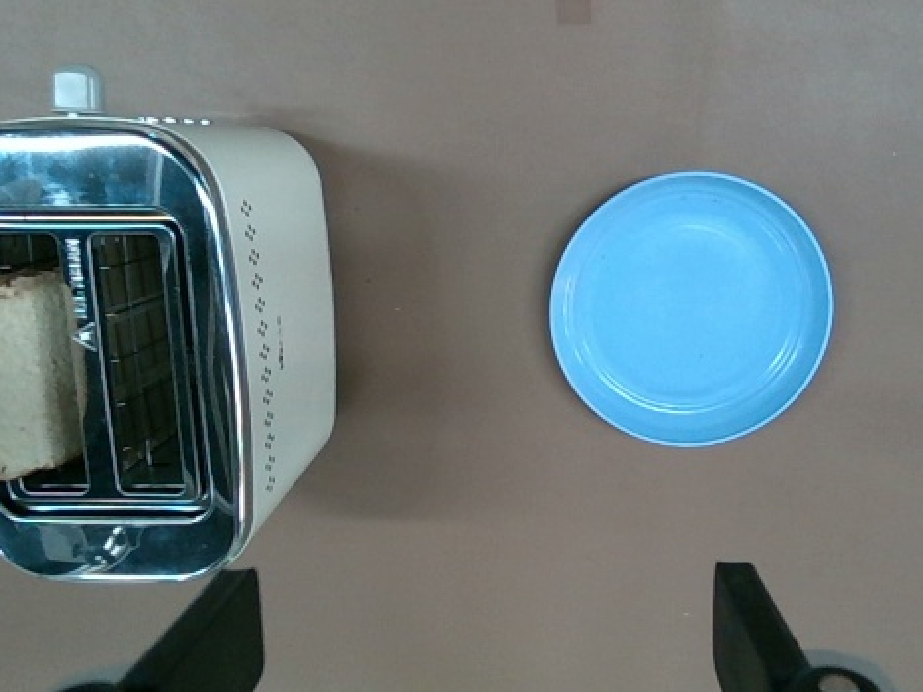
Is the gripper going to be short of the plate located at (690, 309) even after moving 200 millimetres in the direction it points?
Yep

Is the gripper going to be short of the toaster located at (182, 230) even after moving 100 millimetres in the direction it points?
Yep

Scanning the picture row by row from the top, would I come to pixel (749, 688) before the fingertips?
Nope

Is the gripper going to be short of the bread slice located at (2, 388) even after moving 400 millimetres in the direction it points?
Nope

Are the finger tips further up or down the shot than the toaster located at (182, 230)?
Down

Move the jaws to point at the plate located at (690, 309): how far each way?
Right 117 millimetres; up 16 millimetres

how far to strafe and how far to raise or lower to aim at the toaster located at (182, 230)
Left 166 millimetres; up 74 millimetres

